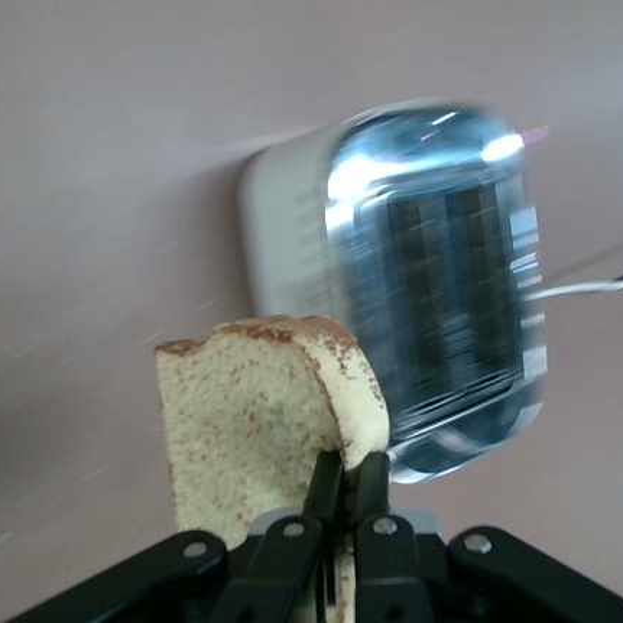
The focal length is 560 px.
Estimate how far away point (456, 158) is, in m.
0.366
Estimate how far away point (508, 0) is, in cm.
60.8
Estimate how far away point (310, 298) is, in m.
0.380
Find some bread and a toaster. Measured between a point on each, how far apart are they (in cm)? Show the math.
Bread: at (262, 395), depth: about 16.8 cm
Toaster: at (391, 218), depth: about 34.7 cm
Offset in the image plane: about 8.2 cm
Depth offset = 34.7 - 16.8 = 17.9 cm
Distance = sqrt(offset in the image plane^2 + depth offset^2) = sqrt(8.2^2 + 17.9^2) = 19.7 cm
